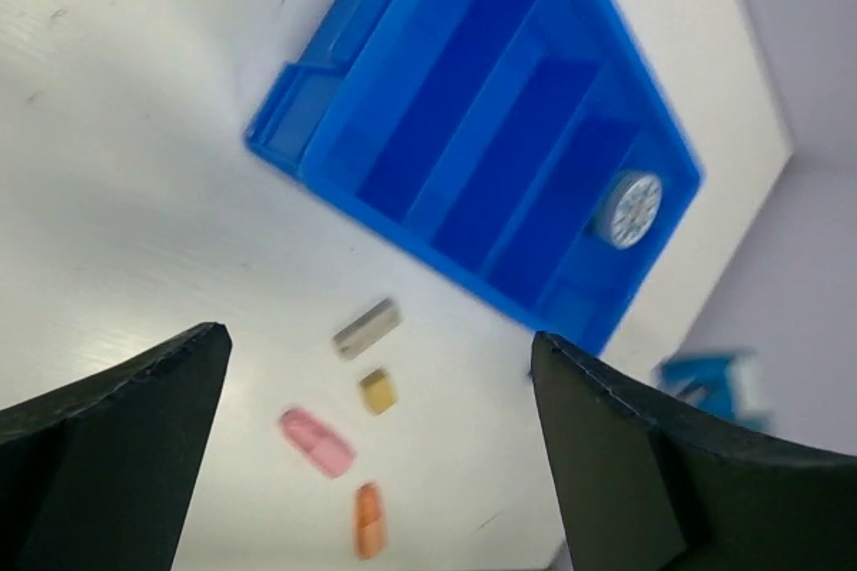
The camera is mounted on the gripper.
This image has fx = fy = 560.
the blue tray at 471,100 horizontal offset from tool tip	right by 48 mm
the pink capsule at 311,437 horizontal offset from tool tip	left by 62 mm
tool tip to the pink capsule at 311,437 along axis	95 mm
